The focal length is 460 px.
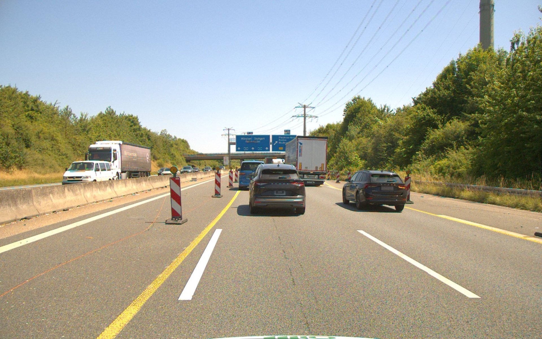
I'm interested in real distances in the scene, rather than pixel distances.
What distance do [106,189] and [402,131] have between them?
40416mm

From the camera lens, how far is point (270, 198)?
14.0 m

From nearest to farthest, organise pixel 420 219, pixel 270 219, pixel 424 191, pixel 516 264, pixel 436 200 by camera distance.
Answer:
pixel 516 264 < pixel 270 219 < pixel 420 219 < pixel 436 200 < pixel 424 191

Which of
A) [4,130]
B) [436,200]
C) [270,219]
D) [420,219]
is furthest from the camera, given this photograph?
[4,130]

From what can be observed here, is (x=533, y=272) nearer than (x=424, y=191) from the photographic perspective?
Yes

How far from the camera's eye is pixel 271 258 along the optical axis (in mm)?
7712

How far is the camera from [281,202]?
45.8ft

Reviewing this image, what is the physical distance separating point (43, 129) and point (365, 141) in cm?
4756

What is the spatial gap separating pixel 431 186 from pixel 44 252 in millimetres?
26422

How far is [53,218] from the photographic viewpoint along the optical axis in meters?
13.1

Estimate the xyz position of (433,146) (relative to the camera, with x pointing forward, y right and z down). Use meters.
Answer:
(41.12, 14.22, -1.76)

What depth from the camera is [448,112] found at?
4526 centimetres

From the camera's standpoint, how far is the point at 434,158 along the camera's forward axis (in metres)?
39.1

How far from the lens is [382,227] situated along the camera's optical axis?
1210 centimetres

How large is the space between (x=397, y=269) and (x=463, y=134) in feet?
114

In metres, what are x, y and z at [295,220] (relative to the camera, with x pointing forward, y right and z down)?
(13.23, 0.60, 1.49)

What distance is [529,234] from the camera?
11.3 metres

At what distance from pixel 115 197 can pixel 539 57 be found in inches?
898

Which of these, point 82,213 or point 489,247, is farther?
point 82,213

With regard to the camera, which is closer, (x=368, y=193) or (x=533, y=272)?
(x=533, y=272)

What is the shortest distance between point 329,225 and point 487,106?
22.9 metres

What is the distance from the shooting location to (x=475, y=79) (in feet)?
142

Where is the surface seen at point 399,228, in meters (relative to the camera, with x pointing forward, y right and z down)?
(11.97, 3.26, 1.54)
